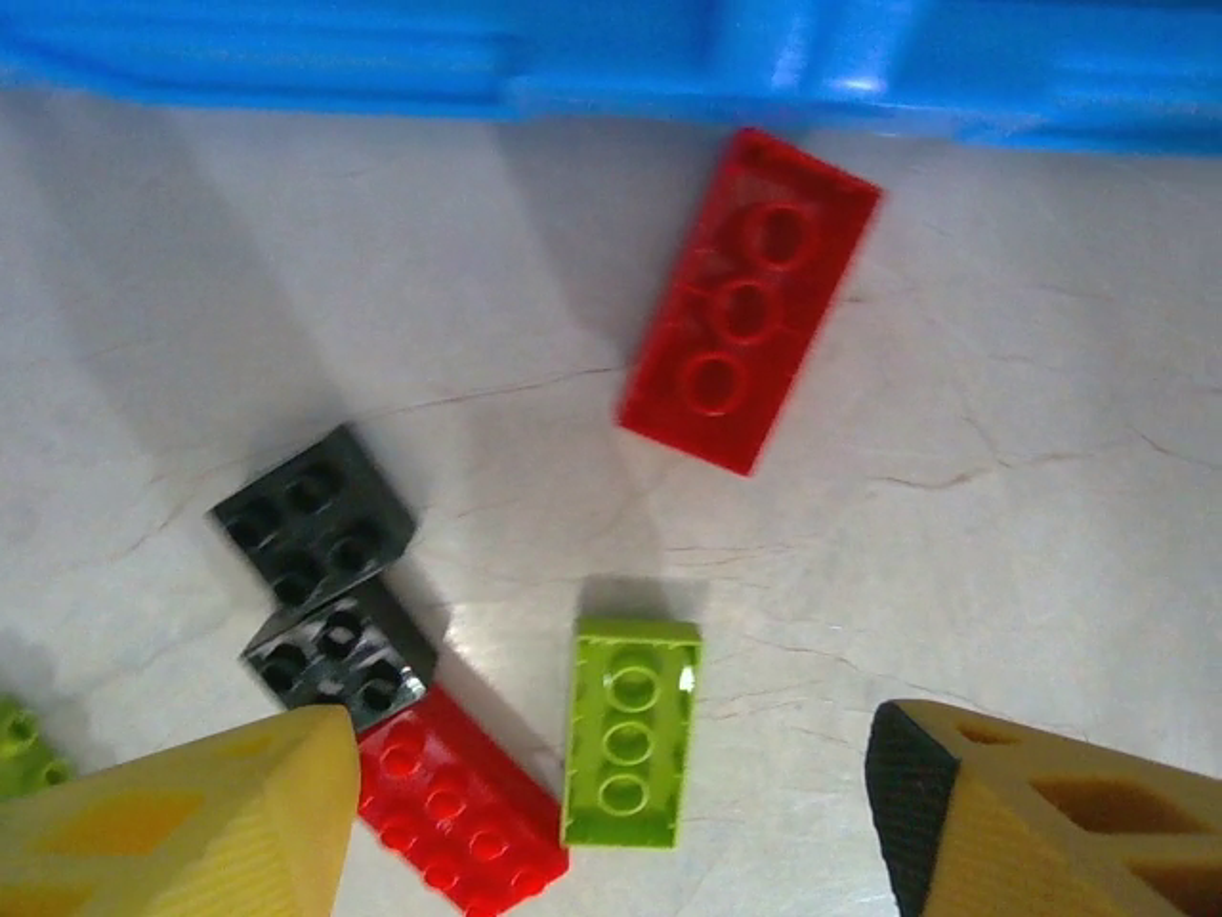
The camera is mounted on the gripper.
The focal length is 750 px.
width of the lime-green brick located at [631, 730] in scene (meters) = 0.032
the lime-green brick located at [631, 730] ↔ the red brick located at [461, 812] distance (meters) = 0.047
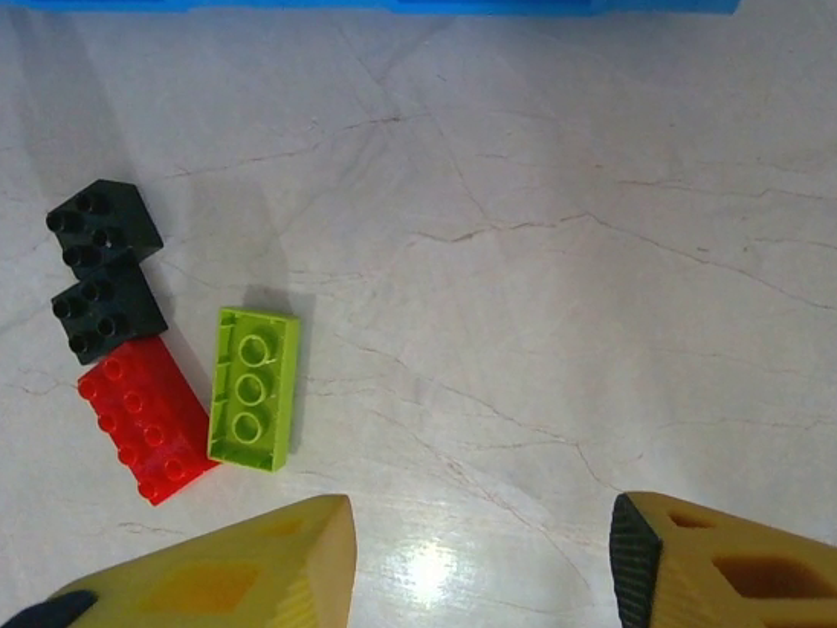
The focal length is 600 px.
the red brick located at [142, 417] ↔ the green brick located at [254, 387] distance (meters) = 0.047
